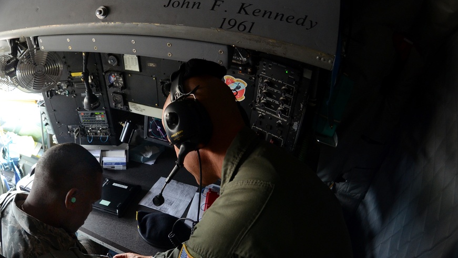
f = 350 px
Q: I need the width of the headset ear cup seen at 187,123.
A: 8.8 cm
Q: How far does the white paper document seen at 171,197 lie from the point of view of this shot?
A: 101.6 cm
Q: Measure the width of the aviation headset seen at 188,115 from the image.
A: 15.6 cm
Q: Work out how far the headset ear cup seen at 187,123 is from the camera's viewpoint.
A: 63.6 cm
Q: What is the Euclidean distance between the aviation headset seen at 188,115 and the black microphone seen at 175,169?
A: 15.5 cm
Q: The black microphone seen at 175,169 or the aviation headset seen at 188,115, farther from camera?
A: the black microphone
